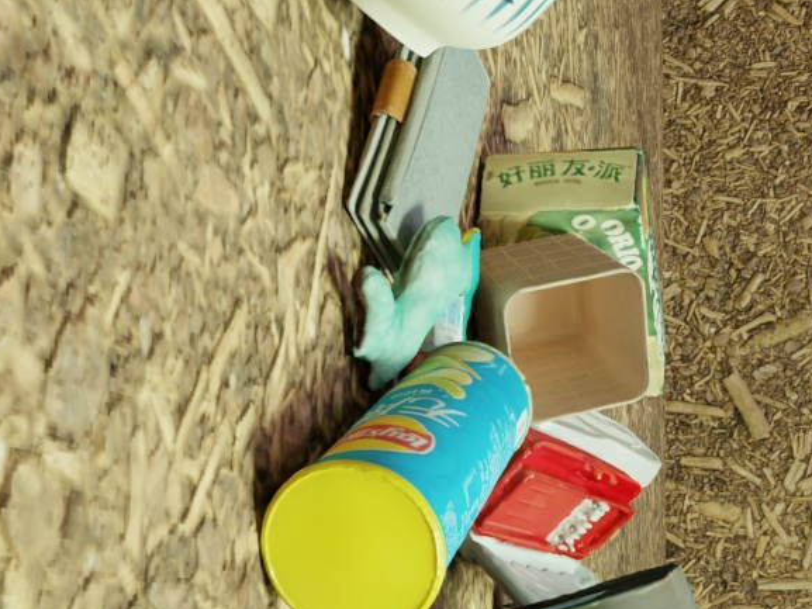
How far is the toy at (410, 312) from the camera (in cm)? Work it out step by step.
Edges: (476, 229), (371, 389)
True span ≈ 9.1 cm
Span in pixels = sqrt((476 - 371)^2 + (389 - 229)^2) = 191 px
Focal length ≈ 1290 px
Depth = focal length * true span / span in pixels = 1290 * 9.1 / 191 = 61.5 cm
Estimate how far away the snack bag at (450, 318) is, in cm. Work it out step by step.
Edges: (433, 221), (431, 350)
True span ≈ 7.0 cm
Span in pixels = sqrt((433 - 431)^2 + (350 - 221)^2) = 129 px
Depth = focal length * true span / span in pixels = 1290 * 7.0 / 129 = 70.0 cm
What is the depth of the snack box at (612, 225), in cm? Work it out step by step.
Edges: (645, 158), (645, 396)
True span ≈ 17.9 cm
Span in pixels = 396 - 158 = 238 px
Depth = focal length * true span / span in pixels = 1290 * 17.9 / 238 = 97.0 cm
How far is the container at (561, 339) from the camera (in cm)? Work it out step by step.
Edges: (561, 234), (561, 416)
True span ≈ 11.7 cm
Span in pixels = 416 - 234 = 182 px
Depth = focal length * true span / span in pixels = 1290 * 11.7 / 182 = 82.9 cm
